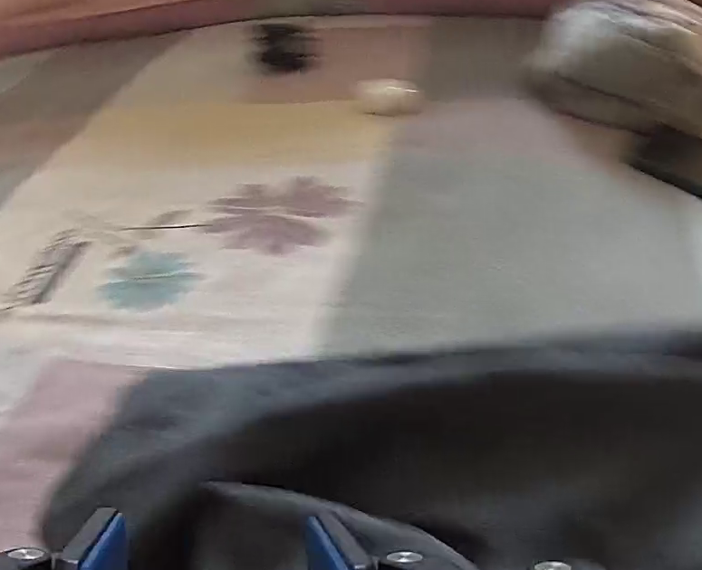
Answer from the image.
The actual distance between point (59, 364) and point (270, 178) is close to 23.6 cm.
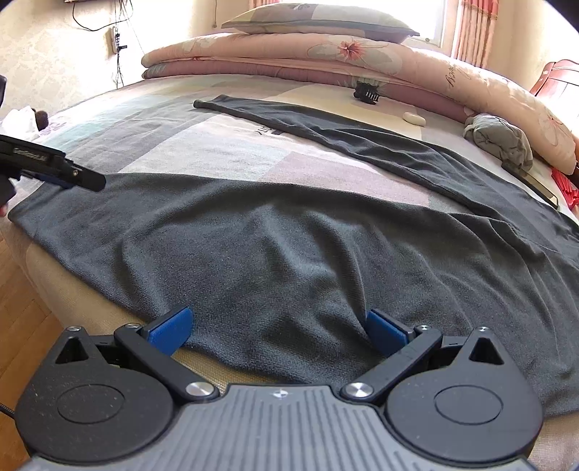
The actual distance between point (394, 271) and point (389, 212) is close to 5.9 cm.
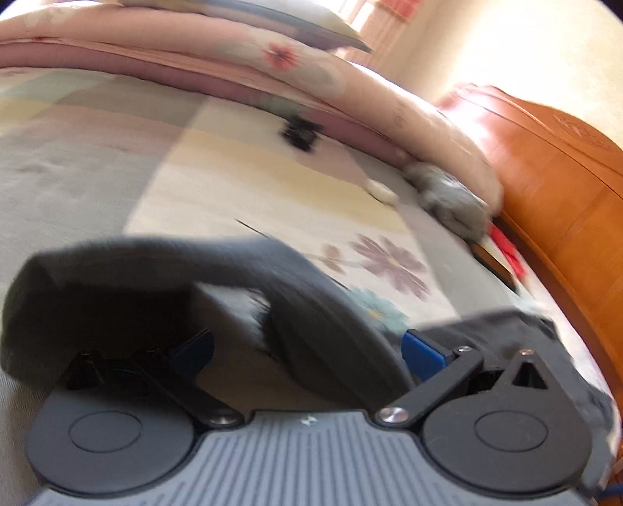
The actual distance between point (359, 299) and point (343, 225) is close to 11.9 cm.
